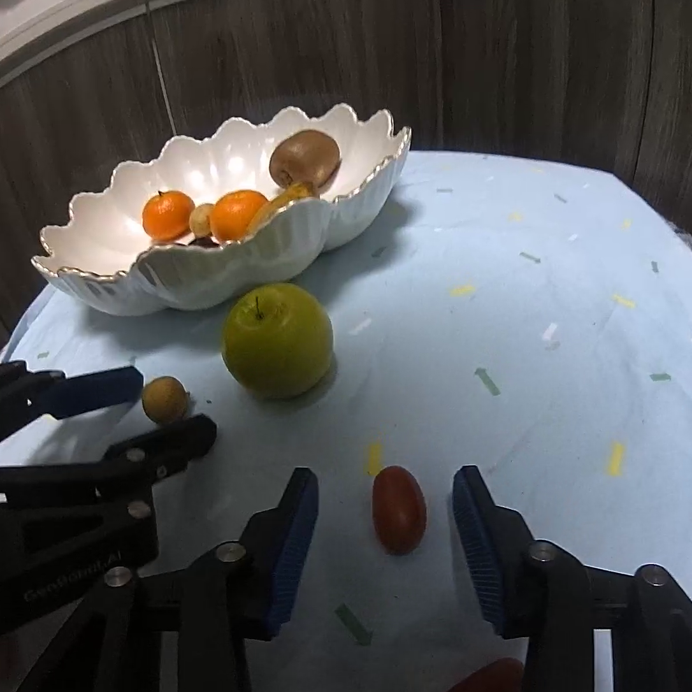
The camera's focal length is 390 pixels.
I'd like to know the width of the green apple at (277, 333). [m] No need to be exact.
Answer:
0.05 metres.
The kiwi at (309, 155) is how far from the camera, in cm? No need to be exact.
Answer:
28 centimetres.
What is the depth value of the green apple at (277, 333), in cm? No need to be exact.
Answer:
14 centimetres.
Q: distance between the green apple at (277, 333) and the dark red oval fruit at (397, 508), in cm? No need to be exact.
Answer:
8 centimetres.
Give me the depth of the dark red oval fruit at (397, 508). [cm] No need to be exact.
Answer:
12 centimetres.
